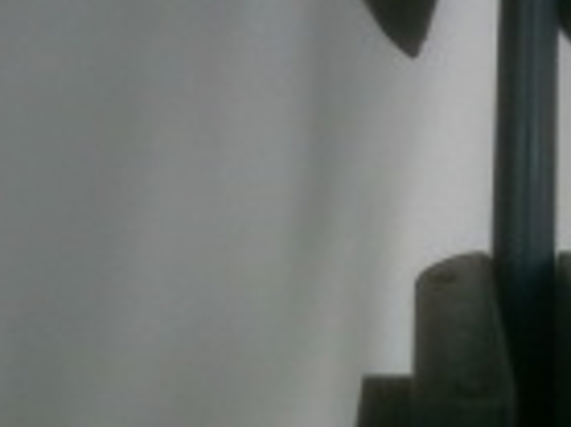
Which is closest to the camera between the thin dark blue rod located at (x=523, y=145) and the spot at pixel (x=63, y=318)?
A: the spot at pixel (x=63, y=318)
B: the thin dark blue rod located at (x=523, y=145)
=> B
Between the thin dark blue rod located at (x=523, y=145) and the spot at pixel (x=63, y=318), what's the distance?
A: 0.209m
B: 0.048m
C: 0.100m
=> C
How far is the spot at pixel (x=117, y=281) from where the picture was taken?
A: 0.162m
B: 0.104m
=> A
